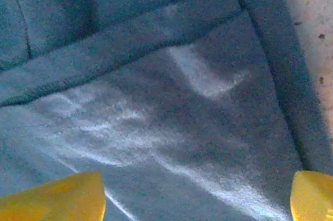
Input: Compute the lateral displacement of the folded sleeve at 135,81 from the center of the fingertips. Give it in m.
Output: Looks like 0.024m left.
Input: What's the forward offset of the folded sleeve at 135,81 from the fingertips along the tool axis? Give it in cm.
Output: Roughly 4.3cm ahead of the tips.
